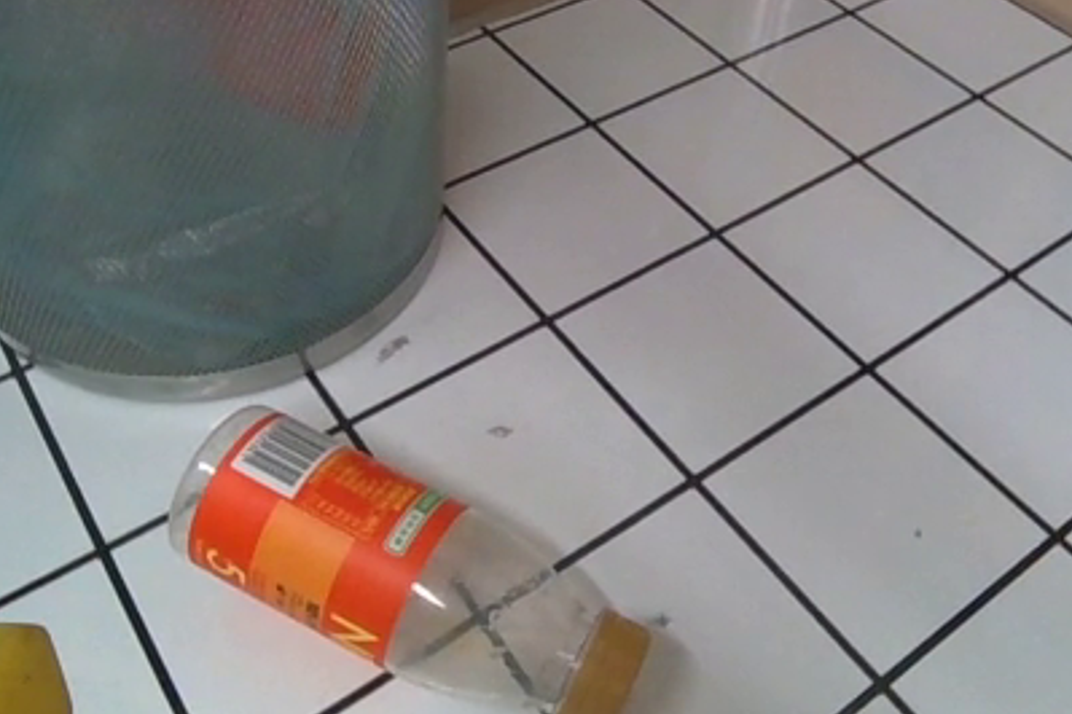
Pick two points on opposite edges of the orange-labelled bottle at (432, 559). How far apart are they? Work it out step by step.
Physical span ≈ 5.7 cm
Edges: (382, 668), (460, 500)
Span in the image = √((460 − 382)² + (668 − 500)²) = 185 px
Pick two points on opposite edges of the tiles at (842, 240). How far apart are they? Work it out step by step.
Physical span ≈ 9.1 cm
Edges: (794, 199), (933, 318)
Span in the image = √((933 − 794)² + (318 − 199)²) = 183 px
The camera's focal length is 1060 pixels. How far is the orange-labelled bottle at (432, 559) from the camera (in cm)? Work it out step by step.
Depth = focal length × physical span / span in the image = 1060 × 5.7 / 185 = 32.7 cm
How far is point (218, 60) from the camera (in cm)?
31.6
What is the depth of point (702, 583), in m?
0.388
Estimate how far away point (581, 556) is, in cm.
39.3
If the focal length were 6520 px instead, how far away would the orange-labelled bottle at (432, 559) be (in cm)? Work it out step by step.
Depth = focal length × physical span / span in the image = 6520 × 5.7 / 185 = 200.9 cm
